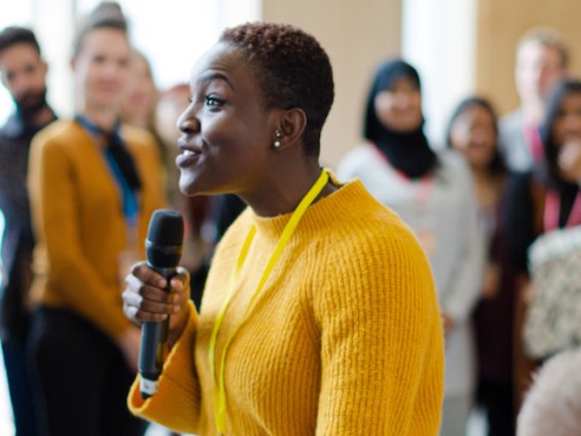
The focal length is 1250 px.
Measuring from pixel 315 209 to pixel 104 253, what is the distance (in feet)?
6.37

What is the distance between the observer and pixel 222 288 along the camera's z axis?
2071 millimetres

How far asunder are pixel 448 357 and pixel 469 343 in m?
0.17

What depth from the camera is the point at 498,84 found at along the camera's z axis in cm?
893

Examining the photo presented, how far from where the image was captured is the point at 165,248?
6.80 feet

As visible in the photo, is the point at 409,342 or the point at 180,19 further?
the point at 180,19

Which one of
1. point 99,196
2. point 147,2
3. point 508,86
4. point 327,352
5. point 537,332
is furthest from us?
point 508,86

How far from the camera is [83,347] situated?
3.66 metres

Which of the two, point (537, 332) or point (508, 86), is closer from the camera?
point (537, 332)

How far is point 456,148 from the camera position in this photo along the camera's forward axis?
17.5ft

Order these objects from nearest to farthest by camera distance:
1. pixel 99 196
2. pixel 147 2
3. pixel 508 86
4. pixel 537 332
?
1. pixel 99 196
2. pixel 537 332
3. pixel 147 2
4. pixel 508 86

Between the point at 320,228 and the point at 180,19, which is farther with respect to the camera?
the point at 180,19

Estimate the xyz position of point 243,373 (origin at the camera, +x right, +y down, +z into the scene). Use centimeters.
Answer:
(-7, 23, 188)

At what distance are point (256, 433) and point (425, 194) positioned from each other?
9.21 feet

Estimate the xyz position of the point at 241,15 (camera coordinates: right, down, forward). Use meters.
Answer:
(-0.30, -1.22, 7.61)

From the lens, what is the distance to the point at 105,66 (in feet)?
12.7

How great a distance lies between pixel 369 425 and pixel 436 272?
292 cm

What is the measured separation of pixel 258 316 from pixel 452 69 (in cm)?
732

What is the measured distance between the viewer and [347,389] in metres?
1.71

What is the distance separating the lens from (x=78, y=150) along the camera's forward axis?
3.75 metres

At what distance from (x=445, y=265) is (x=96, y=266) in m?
1.44

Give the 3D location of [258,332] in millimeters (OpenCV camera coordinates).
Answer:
(-49, 173, 1882)

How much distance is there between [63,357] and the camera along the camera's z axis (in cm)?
362
